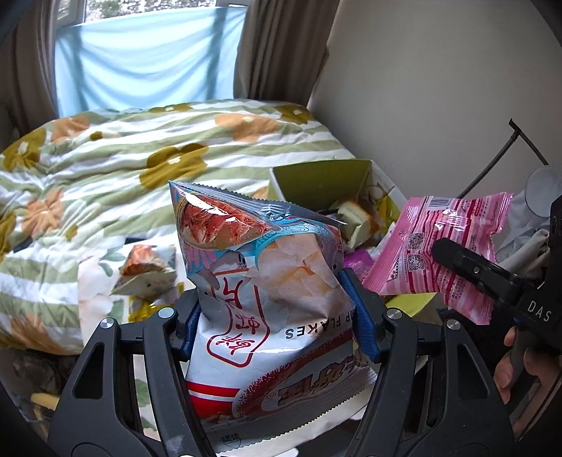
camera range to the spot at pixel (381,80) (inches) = 34.9
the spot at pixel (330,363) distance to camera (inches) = 3.1
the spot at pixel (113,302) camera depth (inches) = 11.9
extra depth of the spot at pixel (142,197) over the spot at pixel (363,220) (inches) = 8.6
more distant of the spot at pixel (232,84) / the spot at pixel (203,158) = spot at pixel (232,84)
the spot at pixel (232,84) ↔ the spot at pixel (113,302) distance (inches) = 61.1
